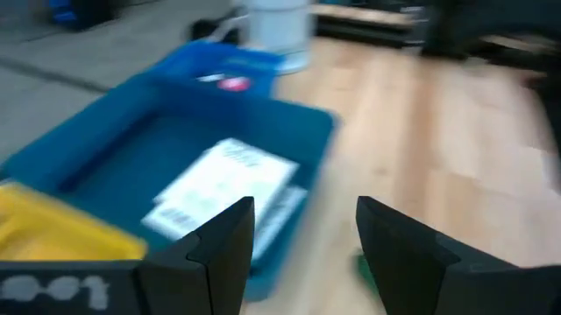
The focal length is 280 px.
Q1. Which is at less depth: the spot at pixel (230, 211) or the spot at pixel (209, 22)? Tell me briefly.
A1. The spot at pixel (230, 211), by the look of it.

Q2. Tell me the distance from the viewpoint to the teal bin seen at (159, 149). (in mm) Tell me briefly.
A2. Maybe 340 mm.

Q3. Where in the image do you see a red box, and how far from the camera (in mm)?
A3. I can't see the red box here.

